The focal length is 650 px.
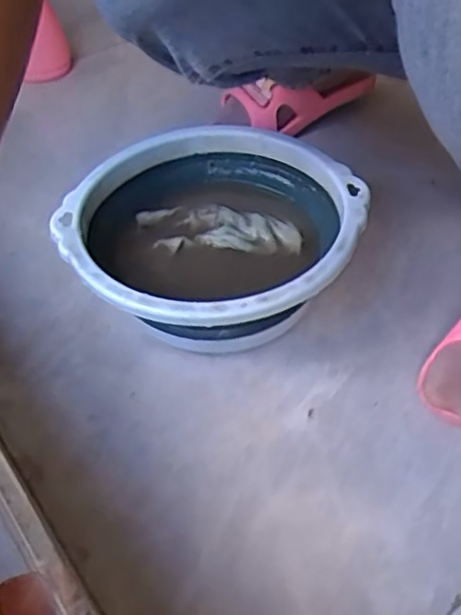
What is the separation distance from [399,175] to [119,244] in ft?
1.057

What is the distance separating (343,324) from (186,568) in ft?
0.781

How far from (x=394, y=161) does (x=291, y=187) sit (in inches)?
7.70

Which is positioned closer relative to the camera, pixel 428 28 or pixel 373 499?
pixel 428 28

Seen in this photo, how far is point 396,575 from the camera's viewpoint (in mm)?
409

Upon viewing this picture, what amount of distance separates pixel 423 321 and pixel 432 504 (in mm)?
166

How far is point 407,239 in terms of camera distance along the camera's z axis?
62.6 cm

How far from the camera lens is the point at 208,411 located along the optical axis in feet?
1.653

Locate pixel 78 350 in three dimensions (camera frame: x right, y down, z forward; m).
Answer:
(-0.126, 0.035, 0.553)

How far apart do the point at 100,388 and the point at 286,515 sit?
0.177 meters

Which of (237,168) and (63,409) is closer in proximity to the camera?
(63,409)

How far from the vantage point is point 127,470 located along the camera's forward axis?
0.470 meters

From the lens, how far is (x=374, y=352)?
52.9 centimetres

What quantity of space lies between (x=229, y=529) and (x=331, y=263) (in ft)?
0.646

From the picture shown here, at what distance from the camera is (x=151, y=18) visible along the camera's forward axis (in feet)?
1.397

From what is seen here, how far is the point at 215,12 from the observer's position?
419 millimetres

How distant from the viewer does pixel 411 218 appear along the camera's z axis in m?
0.646

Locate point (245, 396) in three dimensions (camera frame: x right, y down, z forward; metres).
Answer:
(0.012, 0.069, 0.510)

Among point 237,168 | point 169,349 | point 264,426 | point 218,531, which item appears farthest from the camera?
point 237,168

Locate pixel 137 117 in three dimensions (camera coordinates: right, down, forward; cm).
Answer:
(-11.2, -23.0, 78.7)

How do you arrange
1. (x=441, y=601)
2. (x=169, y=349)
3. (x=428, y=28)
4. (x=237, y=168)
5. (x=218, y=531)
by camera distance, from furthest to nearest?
1. (x=237, y=168)
2. (x=169, y=349)
3. (x=218, y=531)
4. (x=441, y=601)
5. (x=428, y=28)

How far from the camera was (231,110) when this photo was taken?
29.27 inches

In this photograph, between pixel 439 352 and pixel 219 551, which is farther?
pixel 439 352
